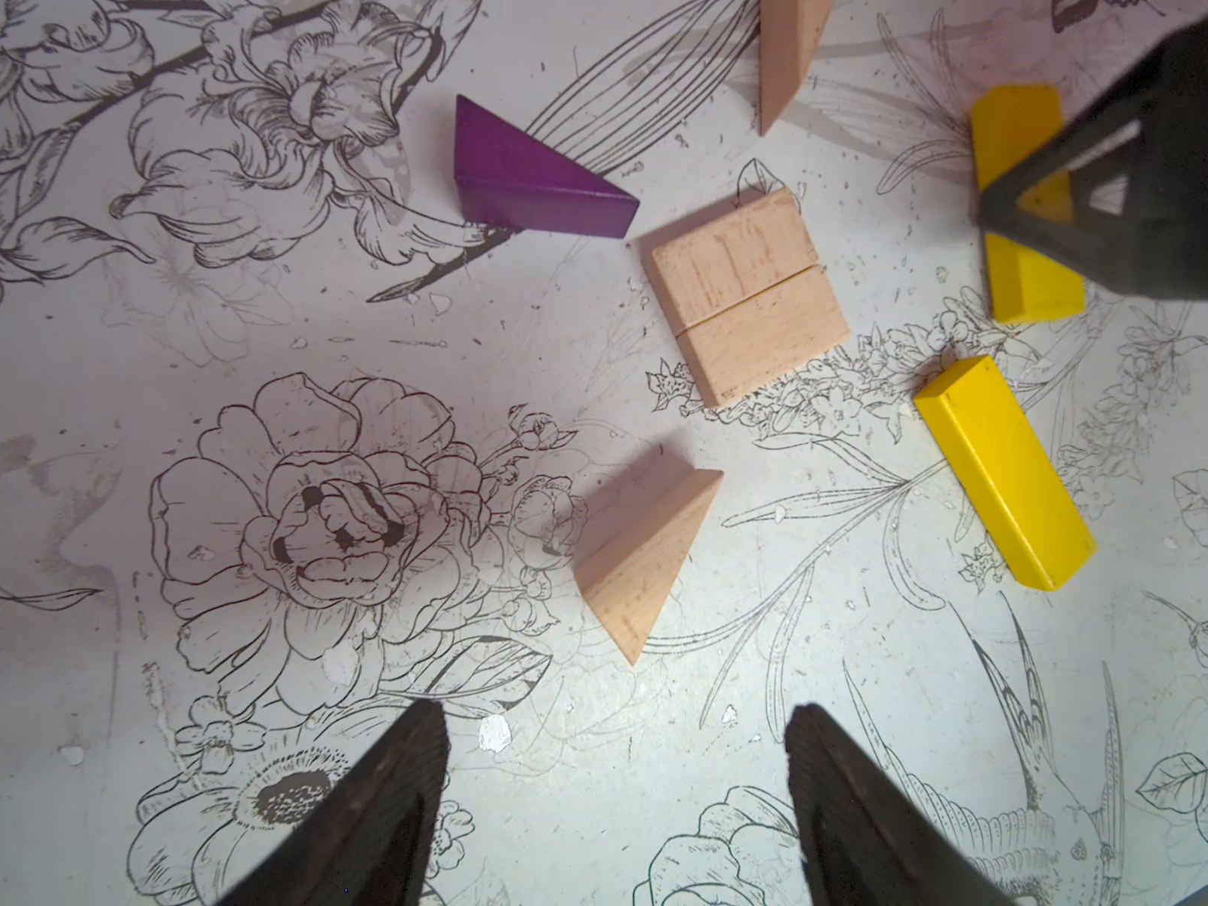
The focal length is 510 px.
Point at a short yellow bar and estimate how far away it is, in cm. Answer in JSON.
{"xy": [969, 407], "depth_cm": 20.2}
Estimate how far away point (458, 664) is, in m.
0.179
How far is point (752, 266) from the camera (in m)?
0.187
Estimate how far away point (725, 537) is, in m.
0.198
